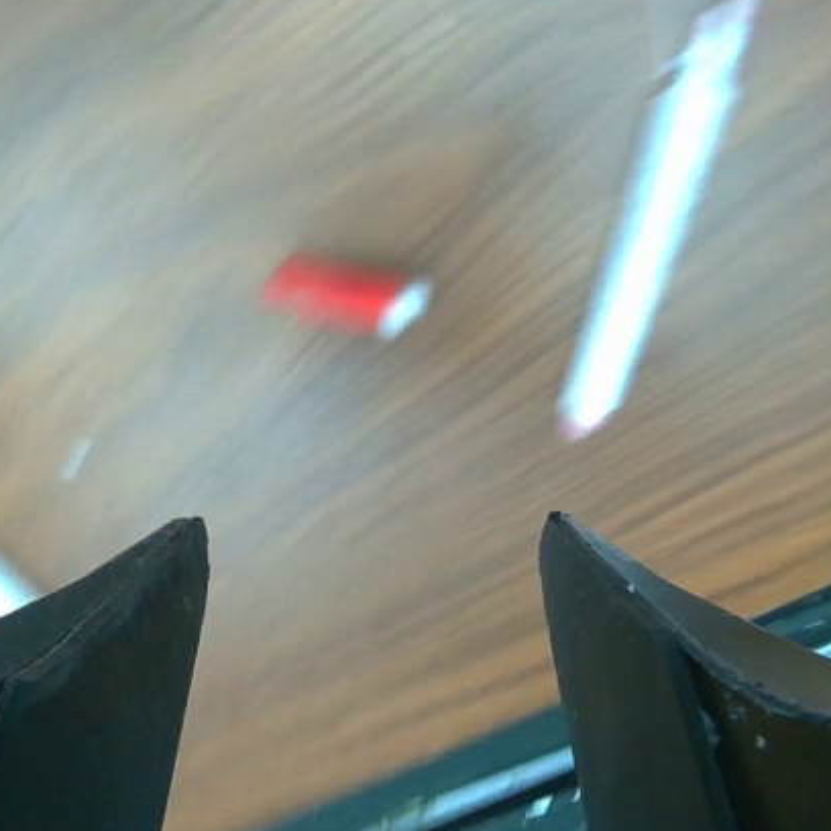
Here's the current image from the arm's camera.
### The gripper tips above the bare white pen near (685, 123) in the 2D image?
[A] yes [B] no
[B] no

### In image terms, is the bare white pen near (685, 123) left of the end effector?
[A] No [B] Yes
[A] No

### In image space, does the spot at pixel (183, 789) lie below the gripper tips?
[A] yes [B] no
[A] yes

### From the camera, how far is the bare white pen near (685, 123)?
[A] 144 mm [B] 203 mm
[B] 203 mm

